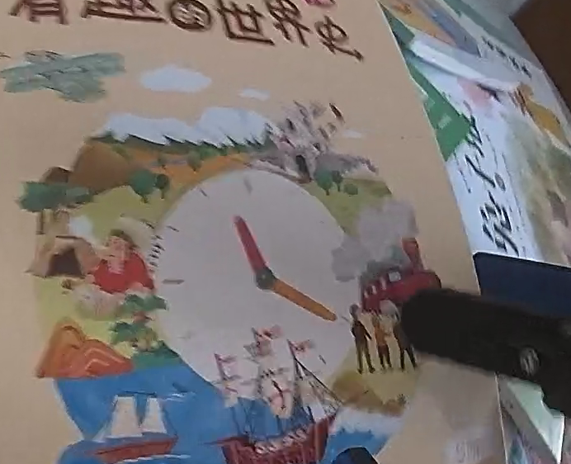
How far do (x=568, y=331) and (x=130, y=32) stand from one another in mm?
135

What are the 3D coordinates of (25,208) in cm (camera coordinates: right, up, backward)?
(-5.7, 0.6, -10.3)

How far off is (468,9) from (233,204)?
42.2 centimetres

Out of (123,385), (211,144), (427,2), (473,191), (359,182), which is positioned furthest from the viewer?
(427,2)

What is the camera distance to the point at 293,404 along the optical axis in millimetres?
118

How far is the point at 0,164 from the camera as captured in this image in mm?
103

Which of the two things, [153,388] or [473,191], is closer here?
[153,388]

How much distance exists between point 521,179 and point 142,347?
0.830 ft

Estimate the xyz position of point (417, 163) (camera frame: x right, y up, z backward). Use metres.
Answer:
(0.046, 0.024, -0.170)

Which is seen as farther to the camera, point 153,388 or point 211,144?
point 211,144

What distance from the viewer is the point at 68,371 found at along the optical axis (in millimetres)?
96

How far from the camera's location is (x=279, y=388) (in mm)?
118

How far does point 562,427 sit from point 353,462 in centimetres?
16.2

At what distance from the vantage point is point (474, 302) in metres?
0.118

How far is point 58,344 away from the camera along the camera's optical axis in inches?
3.79

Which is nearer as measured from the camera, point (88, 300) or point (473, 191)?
point (88, 300)

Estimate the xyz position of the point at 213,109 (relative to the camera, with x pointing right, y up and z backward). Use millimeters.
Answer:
(-19, 34, -137)

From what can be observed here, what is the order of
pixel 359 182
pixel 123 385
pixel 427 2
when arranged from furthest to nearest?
pixel 427 2 > pixel 359 182 > pixel 123 385

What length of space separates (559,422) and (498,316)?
0.136 meters

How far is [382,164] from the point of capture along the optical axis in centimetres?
16.1

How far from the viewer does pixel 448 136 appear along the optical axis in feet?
0.683

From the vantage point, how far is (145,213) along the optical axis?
0.117m

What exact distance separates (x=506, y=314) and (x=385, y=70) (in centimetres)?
10.5
